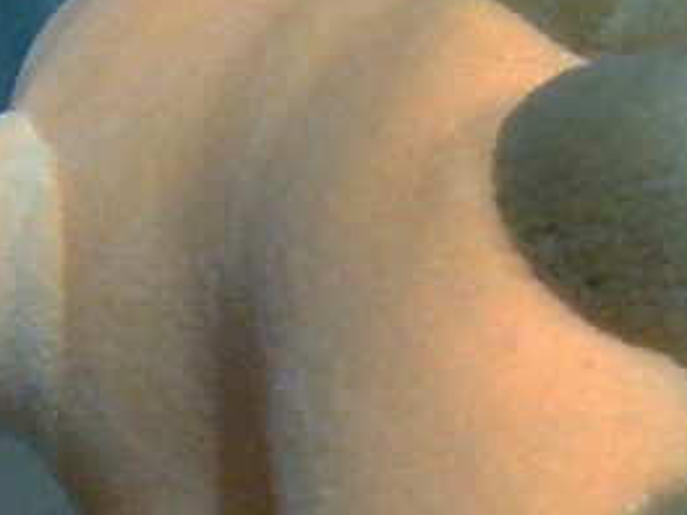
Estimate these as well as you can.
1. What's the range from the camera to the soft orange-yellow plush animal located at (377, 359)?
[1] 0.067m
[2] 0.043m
1
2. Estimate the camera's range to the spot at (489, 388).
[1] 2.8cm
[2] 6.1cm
2
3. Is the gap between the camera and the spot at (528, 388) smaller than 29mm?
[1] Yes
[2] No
2
